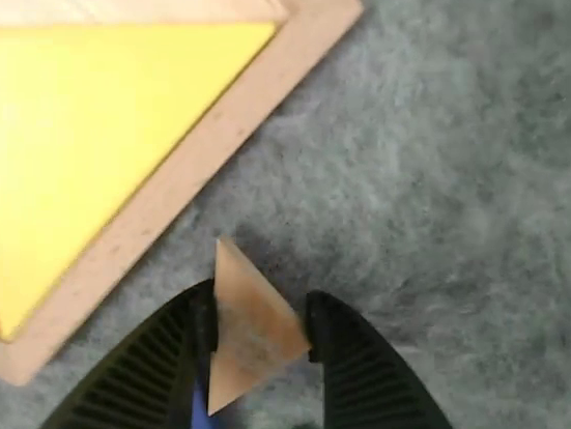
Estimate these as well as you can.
### Determine the distance from point 305,91 to point 31,88. In inches, please. Use a full sentence.
Between point 305,91 and point 31,88, the distance is 2.7 inches.

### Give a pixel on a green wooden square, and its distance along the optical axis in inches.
I don't see the green wooden square anywhere in the frame.

### Where in the image do you see a wooden triangle, and how far from the camera (in inches)?
248,336, 4.7 inches

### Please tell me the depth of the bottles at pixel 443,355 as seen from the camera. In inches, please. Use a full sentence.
I can't spot any bottles.

